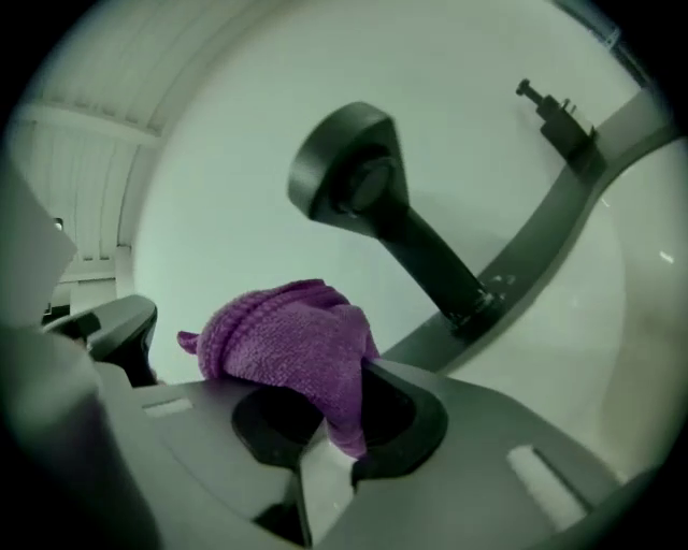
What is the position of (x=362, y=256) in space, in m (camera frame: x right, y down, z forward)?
(0.025, -0.025, 0.224)

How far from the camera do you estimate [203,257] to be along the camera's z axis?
345 mm

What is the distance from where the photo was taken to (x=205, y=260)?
34.2cm

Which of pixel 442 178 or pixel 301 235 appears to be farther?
pixel 301 235

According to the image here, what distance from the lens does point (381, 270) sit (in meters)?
0.218

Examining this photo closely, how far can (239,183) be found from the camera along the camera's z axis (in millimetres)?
291

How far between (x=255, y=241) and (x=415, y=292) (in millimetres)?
288

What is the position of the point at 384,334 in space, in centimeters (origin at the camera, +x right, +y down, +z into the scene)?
(5.7, 8.7, 22.0)

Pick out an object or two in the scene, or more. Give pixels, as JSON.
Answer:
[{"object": "cloth", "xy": [285, 339]}, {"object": "faucet", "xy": [372, 199]}]

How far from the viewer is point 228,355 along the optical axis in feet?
0.198

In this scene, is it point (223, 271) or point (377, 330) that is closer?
point (377, 330)

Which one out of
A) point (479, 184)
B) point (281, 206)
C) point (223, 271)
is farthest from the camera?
point (223, 271)

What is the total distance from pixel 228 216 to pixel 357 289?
32.4 cm

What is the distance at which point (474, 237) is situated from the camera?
178 millimetres

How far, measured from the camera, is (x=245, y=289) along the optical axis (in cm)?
29.7

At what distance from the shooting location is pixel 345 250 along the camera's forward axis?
231 mm

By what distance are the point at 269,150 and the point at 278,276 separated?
0.255 meters

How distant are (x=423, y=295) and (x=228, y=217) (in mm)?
408
